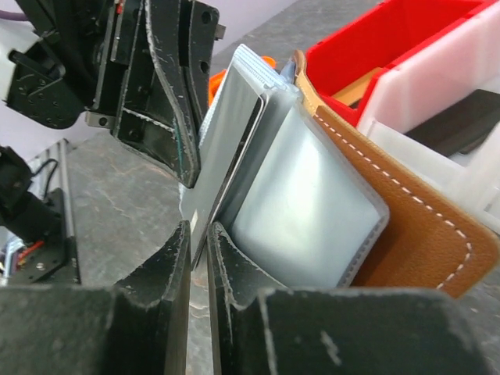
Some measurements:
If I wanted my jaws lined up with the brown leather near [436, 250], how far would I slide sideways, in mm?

66 millimeters to the right

